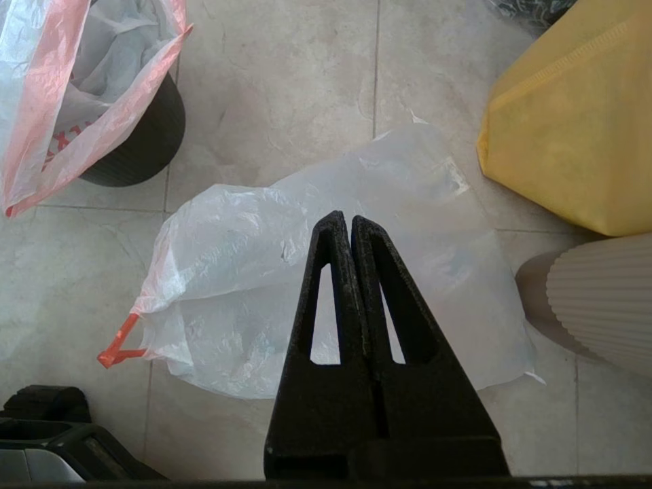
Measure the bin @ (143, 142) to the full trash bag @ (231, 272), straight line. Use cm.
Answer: Straight line: 24.2cm.
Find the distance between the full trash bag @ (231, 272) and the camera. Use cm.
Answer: The camera is 39.3cm from the full trash bag @ (231, 272).
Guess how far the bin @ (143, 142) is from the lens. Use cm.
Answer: It's roughly 52.5cm from the lens.
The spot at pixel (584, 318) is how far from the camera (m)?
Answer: Close to 0.525m.
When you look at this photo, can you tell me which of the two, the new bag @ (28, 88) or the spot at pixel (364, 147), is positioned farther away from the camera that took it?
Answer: It's the spot at pixel (364, 147).
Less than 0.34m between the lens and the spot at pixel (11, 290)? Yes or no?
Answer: No
